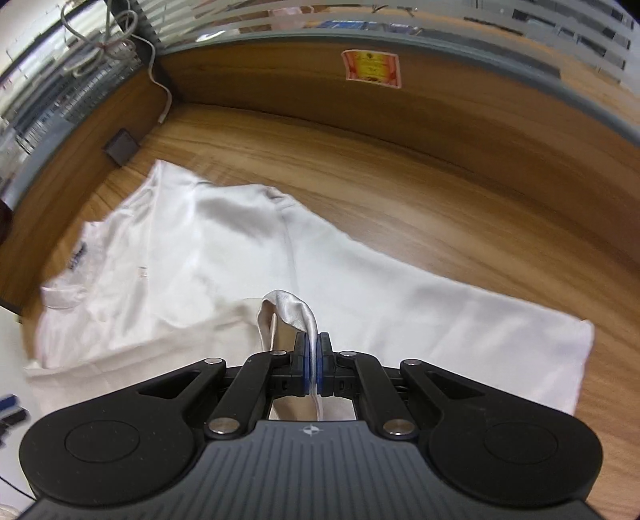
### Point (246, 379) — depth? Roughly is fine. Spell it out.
eight centimetres

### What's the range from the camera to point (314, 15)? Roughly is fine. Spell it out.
twenty-one centimetres

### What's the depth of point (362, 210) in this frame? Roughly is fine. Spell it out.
twenty-seven centimetres

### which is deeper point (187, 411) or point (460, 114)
point (460, 114)

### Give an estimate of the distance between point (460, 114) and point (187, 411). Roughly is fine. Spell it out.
twenty-eight centimetres

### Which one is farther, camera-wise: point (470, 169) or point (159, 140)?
point (159, 140)

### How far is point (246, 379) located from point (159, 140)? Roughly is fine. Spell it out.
fifty-three centimetres

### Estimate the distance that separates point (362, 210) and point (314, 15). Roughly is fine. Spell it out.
twenty centimetres

